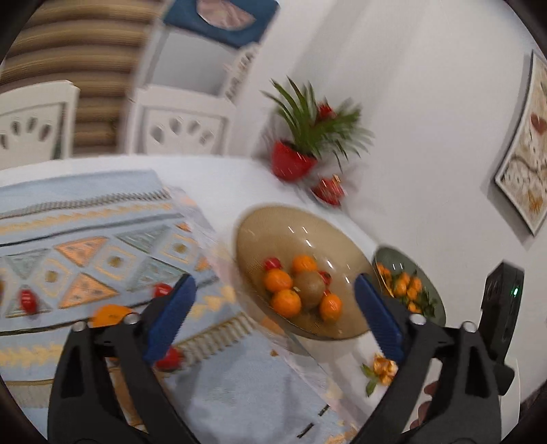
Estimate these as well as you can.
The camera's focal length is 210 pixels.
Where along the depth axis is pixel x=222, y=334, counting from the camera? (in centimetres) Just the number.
21.3
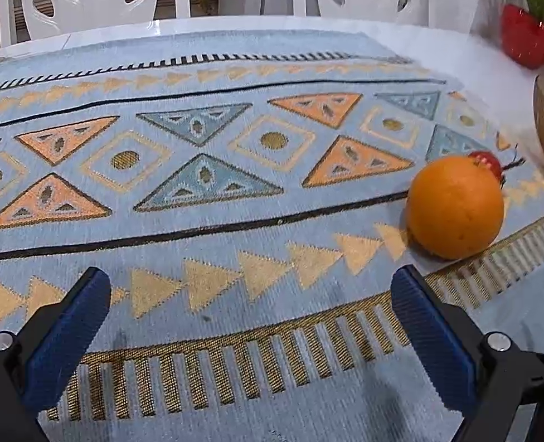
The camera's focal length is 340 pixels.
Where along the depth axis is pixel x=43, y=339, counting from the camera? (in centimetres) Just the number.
6.9
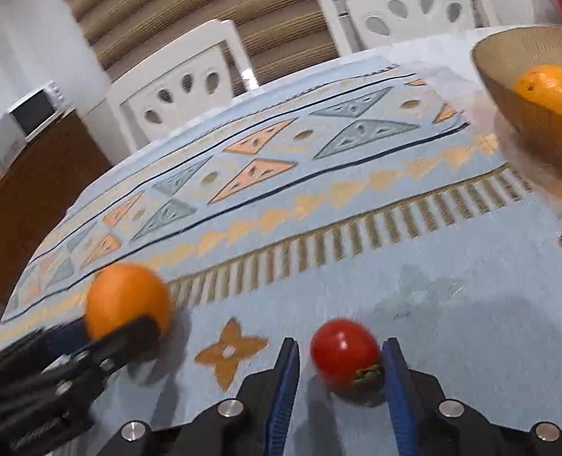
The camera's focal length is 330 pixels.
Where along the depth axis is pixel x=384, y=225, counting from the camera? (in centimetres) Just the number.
17.4
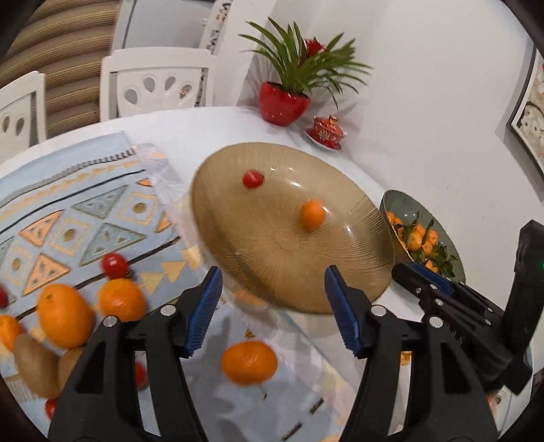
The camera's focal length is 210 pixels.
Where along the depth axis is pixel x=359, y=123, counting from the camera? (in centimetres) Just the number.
55.2
